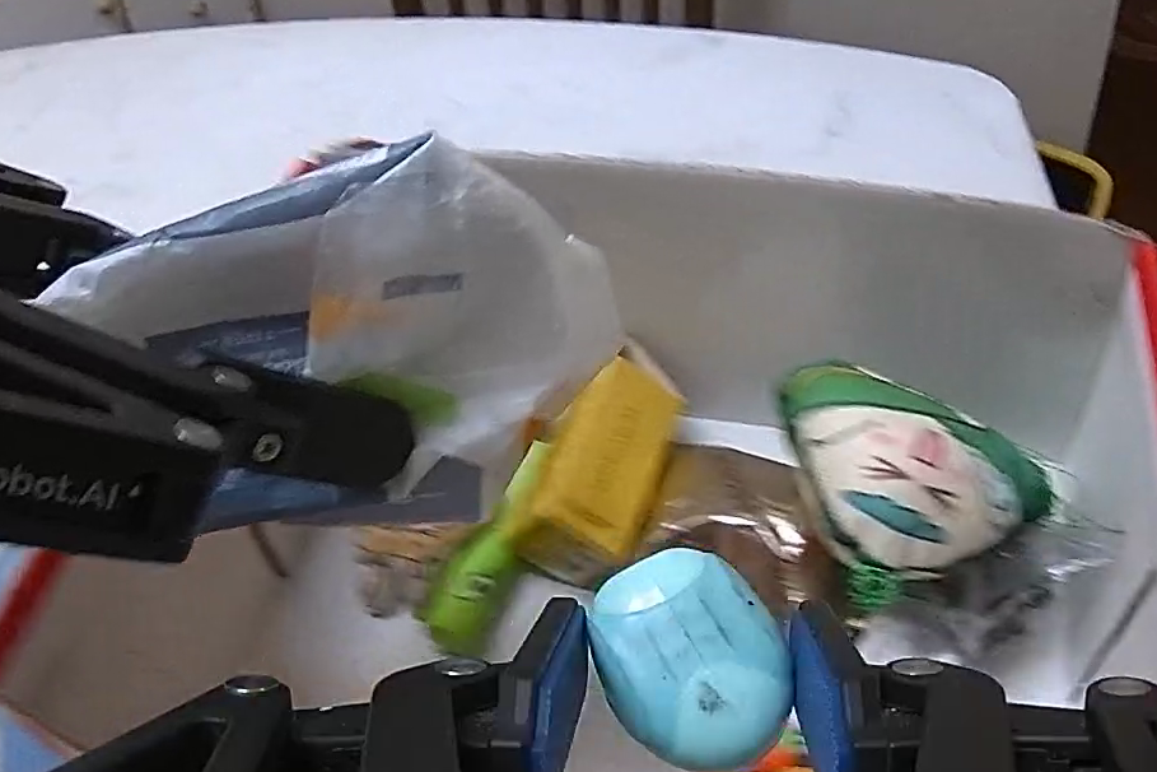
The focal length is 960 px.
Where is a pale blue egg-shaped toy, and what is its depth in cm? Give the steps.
Location: (691, 668)
Edge pixels: (616, 573), (768, 754)
Size in the image = √((768 - 616)² + (754 - 573)²) = 236 px
Physical size ≈ 3.5 cm
Distance from the camera = focal length · physical size / size in the image = 960 · 3.5 / 236 = 14.2 cm
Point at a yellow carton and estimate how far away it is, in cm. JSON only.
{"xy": [609, 470], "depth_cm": 30.1}
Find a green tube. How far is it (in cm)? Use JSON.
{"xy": [475, 579], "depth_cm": 29.5}
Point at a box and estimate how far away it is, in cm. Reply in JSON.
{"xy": [1118, 362], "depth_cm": 28.0}
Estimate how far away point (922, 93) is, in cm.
52.7
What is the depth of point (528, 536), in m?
0.294
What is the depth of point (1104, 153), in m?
1.826
